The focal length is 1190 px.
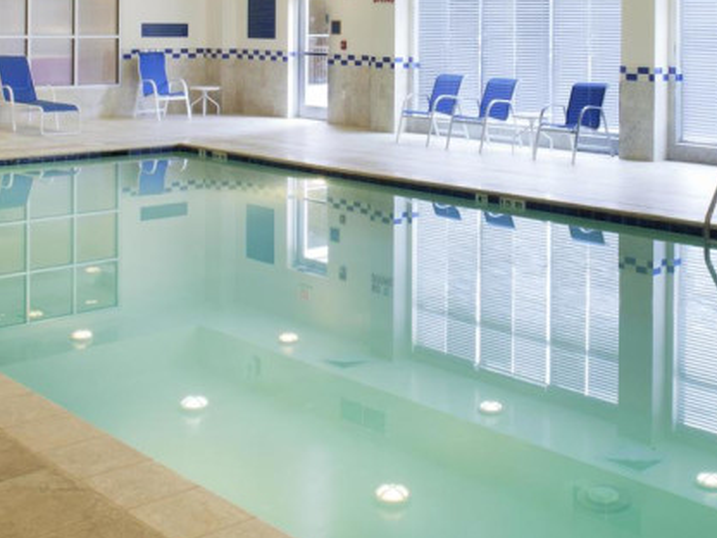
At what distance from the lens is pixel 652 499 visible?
3756 millimetres

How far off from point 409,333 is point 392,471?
1.78m

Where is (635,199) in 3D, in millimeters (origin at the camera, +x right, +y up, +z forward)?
(2015, 508, 8579)

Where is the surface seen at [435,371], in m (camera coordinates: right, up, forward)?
(0.33, -0.44, 5.15)

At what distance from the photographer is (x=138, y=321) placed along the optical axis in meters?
5.95

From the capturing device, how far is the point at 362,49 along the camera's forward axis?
13778 millimetres

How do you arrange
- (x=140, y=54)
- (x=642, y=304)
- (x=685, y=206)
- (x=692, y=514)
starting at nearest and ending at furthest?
(x=692, y=514) < (x=642, y=304) < (x=685, y=206) < (x=140, y=54)

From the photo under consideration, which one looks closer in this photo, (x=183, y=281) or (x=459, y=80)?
(x=183, y=281)

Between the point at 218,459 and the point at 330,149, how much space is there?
25.4ft

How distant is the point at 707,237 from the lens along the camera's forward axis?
298 inches

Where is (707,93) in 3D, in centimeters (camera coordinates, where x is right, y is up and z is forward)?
(319, 160, 1070)

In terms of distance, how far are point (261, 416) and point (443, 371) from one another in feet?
3.09

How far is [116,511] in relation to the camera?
3210 millimetres

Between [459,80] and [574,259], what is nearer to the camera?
[574,259]

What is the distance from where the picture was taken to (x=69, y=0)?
47.4ft

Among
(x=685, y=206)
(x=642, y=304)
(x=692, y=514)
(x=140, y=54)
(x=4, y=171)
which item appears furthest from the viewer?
(x=140, y=54)

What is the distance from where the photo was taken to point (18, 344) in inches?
217

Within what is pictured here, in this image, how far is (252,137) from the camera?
1273 centimetres

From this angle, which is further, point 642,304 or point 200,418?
point 642,304

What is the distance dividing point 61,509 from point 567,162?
27.3 ft

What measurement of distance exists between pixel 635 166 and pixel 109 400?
6954mm

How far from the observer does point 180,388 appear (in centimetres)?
493

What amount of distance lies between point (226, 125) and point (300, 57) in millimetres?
1607
